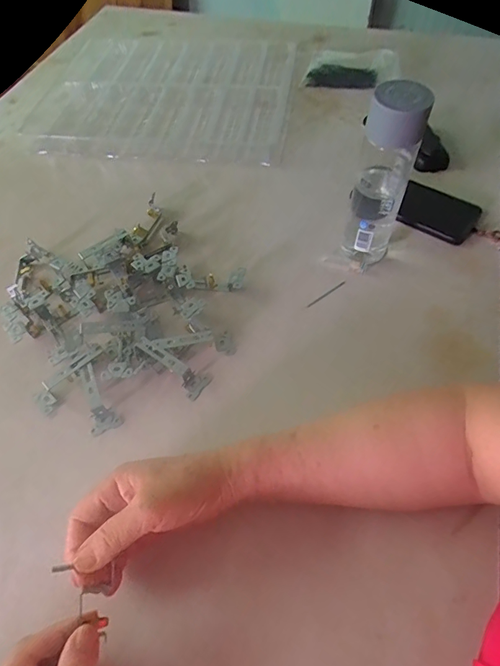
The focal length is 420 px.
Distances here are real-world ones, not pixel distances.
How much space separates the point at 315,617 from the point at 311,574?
0.030 m

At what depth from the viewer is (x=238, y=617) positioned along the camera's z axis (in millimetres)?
342

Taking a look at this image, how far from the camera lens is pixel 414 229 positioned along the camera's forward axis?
56.6 cm

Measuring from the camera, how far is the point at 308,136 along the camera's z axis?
67.6 cm

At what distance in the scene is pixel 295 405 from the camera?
44.5 cm

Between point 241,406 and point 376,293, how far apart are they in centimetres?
21.5

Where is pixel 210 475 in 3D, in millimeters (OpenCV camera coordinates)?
(-31, 113, 334)

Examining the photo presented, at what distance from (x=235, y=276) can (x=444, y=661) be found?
1.342ft

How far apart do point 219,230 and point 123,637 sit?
0.460 metres

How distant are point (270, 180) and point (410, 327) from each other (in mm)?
314

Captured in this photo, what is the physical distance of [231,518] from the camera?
14.71 inches

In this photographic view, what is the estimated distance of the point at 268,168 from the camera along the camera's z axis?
65.1 cm

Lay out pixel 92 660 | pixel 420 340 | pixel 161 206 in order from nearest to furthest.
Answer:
pixel 92 660 → pixel 420 340 → pixel 161 206

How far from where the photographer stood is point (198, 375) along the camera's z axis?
0.468m

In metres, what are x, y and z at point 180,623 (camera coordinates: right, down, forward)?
(-0.055, 0.233, 0.337)

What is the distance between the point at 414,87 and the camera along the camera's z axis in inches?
14.72

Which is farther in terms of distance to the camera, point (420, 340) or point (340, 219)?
point (340, 219)

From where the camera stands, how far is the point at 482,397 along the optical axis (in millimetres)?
350

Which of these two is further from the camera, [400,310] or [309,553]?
[400,310]

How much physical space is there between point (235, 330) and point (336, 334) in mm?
119

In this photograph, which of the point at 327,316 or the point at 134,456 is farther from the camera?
the point at 327,316

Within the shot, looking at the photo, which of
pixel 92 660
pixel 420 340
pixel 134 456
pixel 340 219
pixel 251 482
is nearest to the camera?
pixel 92 660

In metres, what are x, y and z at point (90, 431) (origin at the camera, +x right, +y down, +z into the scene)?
(-0.165, 0.102, 0.435)
